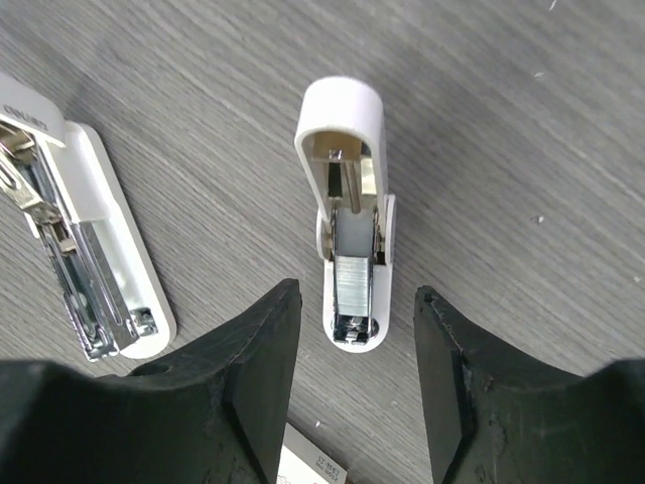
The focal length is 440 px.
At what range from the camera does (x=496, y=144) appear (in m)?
0.162

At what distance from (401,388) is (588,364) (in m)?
0.078

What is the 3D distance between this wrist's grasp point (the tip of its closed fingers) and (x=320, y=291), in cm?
4.0

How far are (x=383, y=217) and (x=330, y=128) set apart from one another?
0.162 feet

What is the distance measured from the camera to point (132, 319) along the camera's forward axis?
0.195m

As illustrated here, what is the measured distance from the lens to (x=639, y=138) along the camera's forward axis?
0.494ft

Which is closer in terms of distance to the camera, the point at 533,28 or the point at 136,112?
the point at 533,28

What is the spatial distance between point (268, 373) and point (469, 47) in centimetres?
13.6

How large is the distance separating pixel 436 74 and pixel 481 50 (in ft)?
0.060

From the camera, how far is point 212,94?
0.601ft

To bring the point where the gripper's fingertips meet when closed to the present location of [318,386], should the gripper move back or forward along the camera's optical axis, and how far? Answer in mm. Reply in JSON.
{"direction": "forward", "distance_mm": 45}

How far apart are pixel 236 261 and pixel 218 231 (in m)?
0.015

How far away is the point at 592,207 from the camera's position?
15.8 centimetres

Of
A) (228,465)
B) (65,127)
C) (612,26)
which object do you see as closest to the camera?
(228,465)

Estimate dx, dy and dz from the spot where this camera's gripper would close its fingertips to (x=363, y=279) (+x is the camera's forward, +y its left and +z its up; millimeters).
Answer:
(16, -4, 3)

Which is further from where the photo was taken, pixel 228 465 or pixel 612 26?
pixel 612 26

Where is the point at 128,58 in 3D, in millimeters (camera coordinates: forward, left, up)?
(188, 80, 76)

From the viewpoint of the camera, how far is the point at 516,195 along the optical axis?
0.536 ft

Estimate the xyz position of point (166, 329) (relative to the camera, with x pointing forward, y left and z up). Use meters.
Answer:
(0.196, 0.067, -0.038)

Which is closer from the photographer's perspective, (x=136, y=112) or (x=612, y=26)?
(x=612, y=26)

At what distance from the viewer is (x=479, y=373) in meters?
0.070

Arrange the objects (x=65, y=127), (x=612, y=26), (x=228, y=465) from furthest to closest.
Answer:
1. (x=65, y=127)
2. (x=612, y=26)
3. (x=228, y=465)

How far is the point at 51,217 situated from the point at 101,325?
0.150 feet

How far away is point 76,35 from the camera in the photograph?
192 millimetres

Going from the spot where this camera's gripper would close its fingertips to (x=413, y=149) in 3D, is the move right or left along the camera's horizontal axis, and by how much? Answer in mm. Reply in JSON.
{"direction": "right", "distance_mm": 25}

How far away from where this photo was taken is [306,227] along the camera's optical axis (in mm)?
184

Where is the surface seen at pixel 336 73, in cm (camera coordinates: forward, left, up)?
(17.1, -0.6, 6.6)
